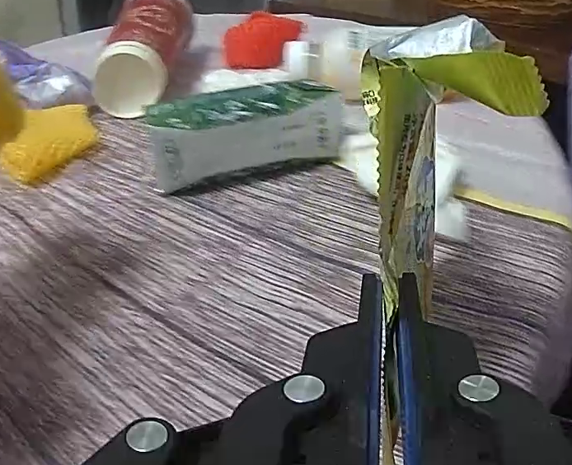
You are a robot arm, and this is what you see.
Operator: At which pixel can you see the torn yellow-green foil snack bag, and how far away, in centimeters? It may not be in the frame, in which case answer can't see it.
Robot: (410, 190), 12 centimetres
